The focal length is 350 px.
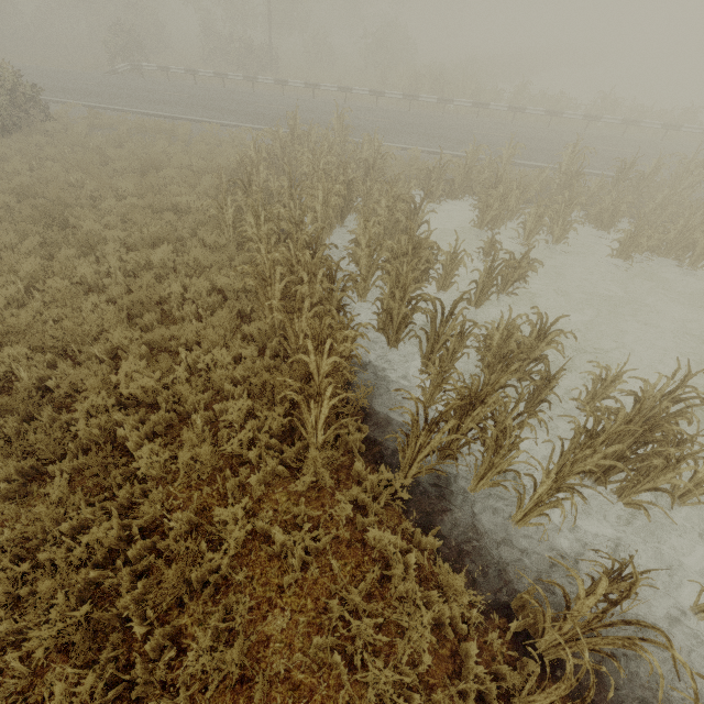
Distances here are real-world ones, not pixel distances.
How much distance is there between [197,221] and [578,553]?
419 inches

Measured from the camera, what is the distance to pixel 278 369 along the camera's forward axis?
6289 millimetres

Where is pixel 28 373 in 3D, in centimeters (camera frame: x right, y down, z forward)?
(-518, 34, 562)

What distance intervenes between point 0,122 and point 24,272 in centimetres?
1105

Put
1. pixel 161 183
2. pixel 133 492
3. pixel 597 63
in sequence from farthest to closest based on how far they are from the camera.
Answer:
pixel 597 63
pixel 161 183
pixel 133 492

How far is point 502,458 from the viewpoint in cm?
454

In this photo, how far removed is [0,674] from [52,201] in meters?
11.4

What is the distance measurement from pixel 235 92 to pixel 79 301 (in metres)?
20.8

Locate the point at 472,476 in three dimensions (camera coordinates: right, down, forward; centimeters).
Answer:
(183, 189, 534)

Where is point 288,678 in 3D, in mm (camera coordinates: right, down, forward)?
(-638, 3292, 3553)

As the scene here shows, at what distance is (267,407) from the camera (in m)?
5.67

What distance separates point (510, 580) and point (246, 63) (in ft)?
108

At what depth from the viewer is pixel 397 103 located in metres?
22.2

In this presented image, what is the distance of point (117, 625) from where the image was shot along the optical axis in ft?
12.3

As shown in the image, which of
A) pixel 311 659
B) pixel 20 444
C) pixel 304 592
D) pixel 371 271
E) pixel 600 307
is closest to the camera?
pixel 311 659

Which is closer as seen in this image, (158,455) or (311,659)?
(311,659)

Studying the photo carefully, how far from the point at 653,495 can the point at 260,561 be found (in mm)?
5991

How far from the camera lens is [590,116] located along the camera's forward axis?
19.3 m

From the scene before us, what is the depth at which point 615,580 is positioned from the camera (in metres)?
3.72

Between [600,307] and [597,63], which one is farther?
[597,63]

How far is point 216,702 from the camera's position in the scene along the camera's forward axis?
3402mm

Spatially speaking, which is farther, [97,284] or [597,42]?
[597,42]

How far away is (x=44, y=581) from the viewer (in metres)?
3.67
